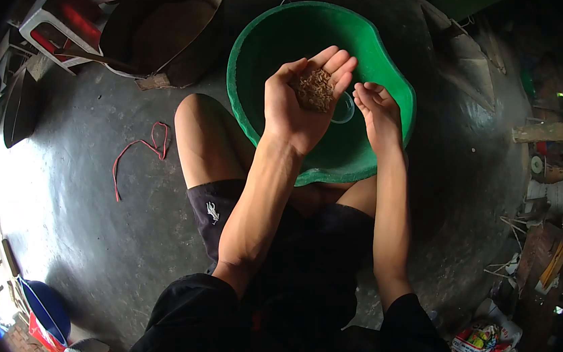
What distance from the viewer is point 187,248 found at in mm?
571

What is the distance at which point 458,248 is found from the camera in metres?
0.733

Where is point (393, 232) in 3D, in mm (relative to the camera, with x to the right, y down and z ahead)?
(202, 100, 324)

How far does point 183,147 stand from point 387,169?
39.1 cm

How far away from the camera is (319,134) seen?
0.817 feet

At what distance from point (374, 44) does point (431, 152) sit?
1.572ft

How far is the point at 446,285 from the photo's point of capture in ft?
2.490

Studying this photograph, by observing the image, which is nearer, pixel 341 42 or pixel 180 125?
pixel 180 125

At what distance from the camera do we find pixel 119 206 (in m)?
0.531

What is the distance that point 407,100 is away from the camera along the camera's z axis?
446 millimetres

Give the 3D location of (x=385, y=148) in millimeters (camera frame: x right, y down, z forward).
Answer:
(172, -47, 310)

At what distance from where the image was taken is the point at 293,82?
236 mm

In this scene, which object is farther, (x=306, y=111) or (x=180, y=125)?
(x=180, y=125)

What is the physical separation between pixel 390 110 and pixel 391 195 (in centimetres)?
14.8

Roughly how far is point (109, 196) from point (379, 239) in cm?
79.7

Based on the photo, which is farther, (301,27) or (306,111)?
(301,27)

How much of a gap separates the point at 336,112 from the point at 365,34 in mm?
248

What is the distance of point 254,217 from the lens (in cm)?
27.6

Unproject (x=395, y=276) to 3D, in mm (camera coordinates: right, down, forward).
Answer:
(206, 179, 299)

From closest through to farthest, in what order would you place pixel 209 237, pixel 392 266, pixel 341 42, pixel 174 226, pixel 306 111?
pixel 306 111
pixel 392 266
pixel 209 237
pixel 341 42
pixel 174 226

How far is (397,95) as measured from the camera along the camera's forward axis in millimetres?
477

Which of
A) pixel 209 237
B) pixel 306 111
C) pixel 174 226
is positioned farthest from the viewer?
pixel 174 226

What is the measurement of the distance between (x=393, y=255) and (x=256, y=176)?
28.1 cm
